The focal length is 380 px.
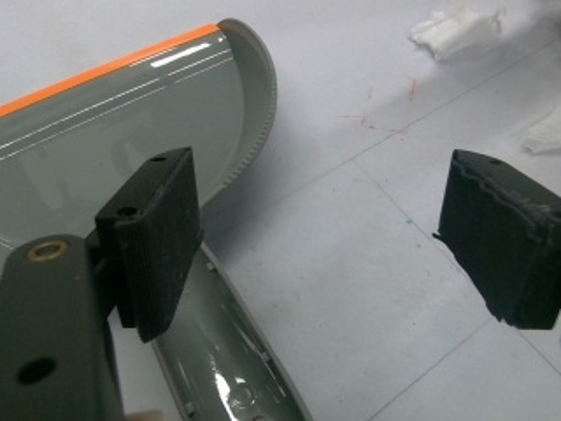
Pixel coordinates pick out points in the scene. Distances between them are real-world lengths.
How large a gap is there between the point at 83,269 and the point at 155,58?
0.627 ft

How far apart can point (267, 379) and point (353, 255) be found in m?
0.069

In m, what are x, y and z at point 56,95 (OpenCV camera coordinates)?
(-0.126, -0.065, 0.219)

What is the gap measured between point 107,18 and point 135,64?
0.208 ft

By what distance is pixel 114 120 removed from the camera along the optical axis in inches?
8.27

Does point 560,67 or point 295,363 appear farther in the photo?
point 560,67

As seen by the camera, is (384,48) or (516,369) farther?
(384,48)

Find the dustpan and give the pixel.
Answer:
(83, 139)

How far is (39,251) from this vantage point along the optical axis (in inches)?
3.00

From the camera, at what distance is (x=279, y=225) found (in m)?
0.171

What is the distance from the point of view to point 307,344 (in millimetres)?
144

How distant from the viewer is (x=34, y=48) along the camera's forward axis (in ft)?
0.817

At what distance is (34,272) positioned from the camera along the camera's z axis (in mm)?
70

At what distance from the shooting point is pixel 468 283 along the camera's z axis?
5.92 inches

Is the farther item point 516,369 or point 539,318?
point 516,369

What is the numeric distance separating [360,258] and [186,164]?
8.8 cm

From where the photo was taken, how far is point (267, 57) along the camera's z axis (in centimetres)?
18.9

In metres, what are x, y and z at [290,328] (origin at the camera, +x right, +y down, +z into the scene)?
(0.004, 0.046, 0.147)
